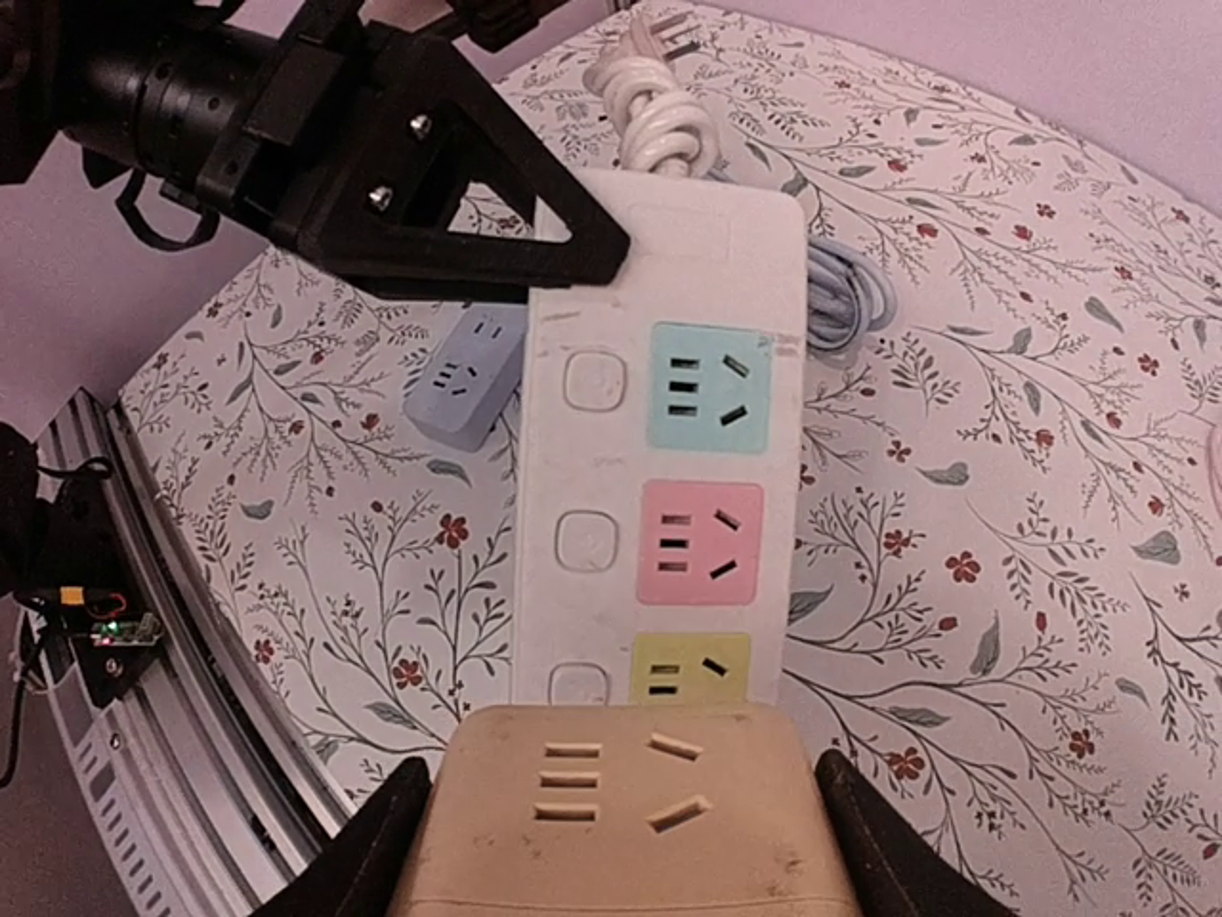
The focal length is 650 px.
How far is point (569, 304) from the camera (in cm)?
16.7
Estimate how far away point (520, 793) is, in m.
0.076
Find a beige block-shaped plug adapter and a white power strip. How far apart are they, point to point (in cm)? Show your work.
Beige block-shaped plug adapter: pixel (566, 810), depth ≈ 7.4 cm
White power strip: pixel (663, 373), depth ≈ 17.1 cm
Difference across the image ≈ 6.9 cm
Depth difference = 17.1 − 7.4 = 9.7 cm
Total distance = √(difference across the image² + depth difference²) = √(6.9² + 9.7²) = 11.9 cm
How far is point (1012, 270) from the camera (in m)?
0.356
